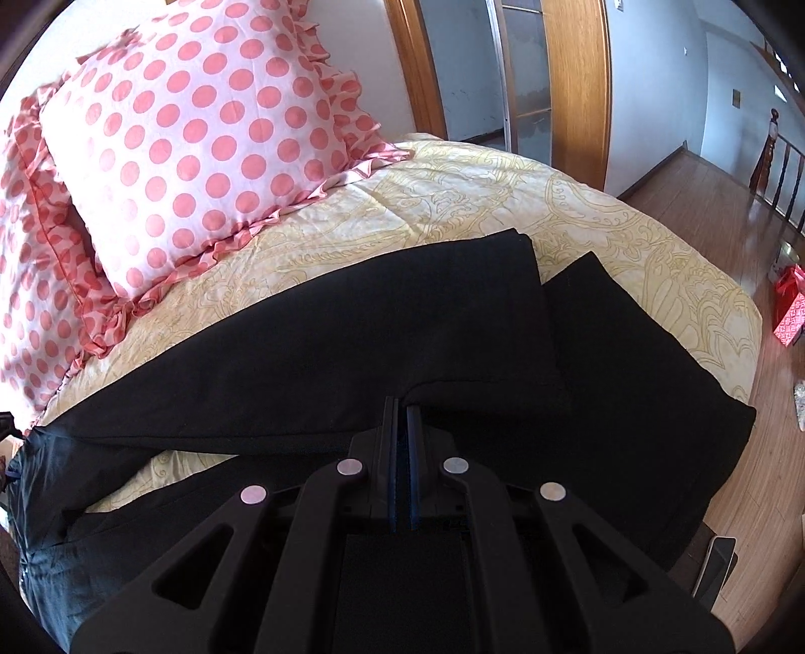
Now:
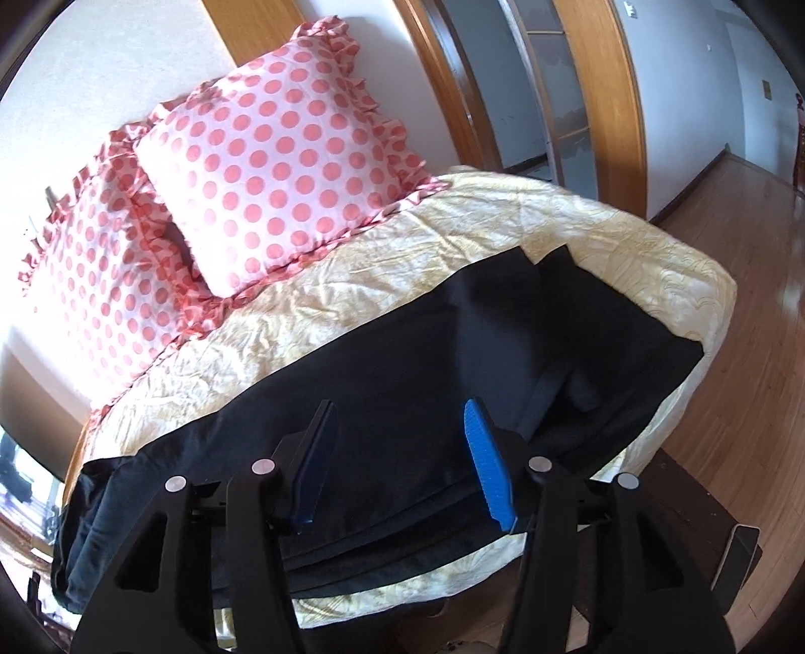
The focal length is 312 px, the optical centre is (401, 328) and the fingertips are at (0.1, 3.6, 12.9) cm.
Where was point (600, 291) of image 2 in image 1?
[644, 324]
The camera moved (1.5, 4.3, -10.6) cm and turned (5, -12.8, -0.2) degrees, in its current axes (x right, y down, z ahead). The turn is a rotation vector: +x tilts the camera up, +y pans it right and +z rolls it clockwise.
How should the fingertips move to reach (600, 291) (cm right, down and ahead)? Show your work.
Match in image 1: (644, 324)
Lens distortion: too large to triangulate
Depth by eye ≈ 21.5 cm
Right of the camera ≈ 16.2 cm
Down from the camera ≈ -3.0 cm
From the fingertips = (right, down, depth) − fingertips = (16.2, -3.0, 21.5) − (0.1, 3.6, 12.9) = (16.1, -6.6, 8.6) cm
Would the fingertips close on that exact spot? no
